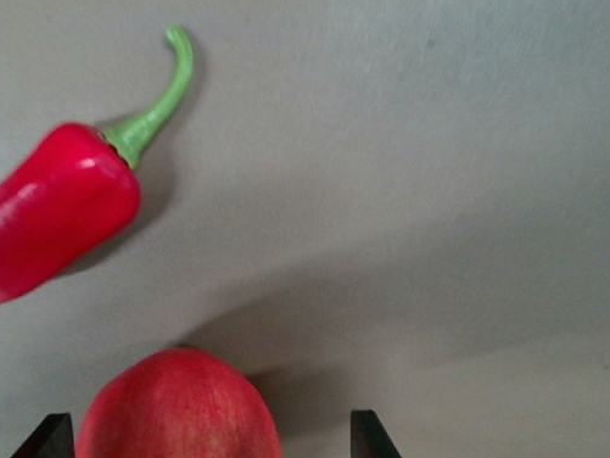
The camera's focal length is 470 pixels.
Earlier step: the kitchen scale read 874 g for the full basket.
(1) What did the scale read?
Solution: 874 g
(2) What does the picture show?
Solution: A red pepper and a round red fruit on a plain grey surface, with dark gripper tips at the bottom edge.
(3) Find the gripper displacement, left-right and up-down in the camera view, that aligns it with the red chili at (10, 241). Report lengths in cm.
Solution: 7 cm left / 6 cm up.
(4) How far is the red-orange fruit at (178, 441) from the end effector fingertips? Report lengths in cm.
Solution: About 2 cm.
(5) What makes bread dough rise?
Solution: Yeast
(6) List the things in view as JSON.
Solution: ["red pepper with green stem", "round red fruit", "two dark gripper fingertips", "grey surface"]
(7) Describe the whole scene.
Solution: A red pepper with a curved green stem and a round red fruit lie on a plain greyish surface, both partly cut off by the frame. Soft shadows fall across the surface. Two dark gripper fingertips show at the bottom edge, on either side of the round fruit.
